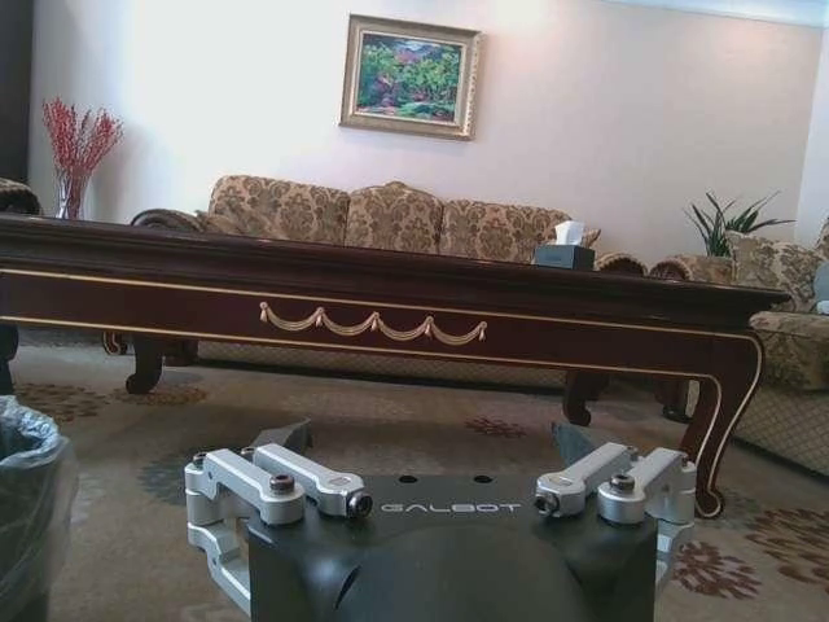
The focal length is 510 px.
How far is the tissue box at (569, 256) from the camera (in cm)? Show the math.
True size ≈ 16.1 cm
Edge pixels: (533, 253), (594, 259)
Apparent size = √((594 − 533)² + (259 − 253)²) = 61 px
Distance from the camera = focal length × true size ÷ apparent size = 510 × 16.1 ÷ 61 = 134.6 cm
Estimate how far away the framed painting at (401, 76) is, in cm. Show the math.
True size ≈ 78.8 cm
Edge pixels: (346, 70), (476, 85)
Apparent size = √((476 − 346)² + (85 − 70)²) = 131 px
Distance from the camera = focal length × true size ÷ apparent size = 510 × 78.8 ÷ 131 = 306.8 cm
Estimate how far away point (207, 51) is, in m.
2.98
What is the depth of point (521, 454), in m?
1.43
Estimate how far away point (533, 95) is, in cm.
310.9
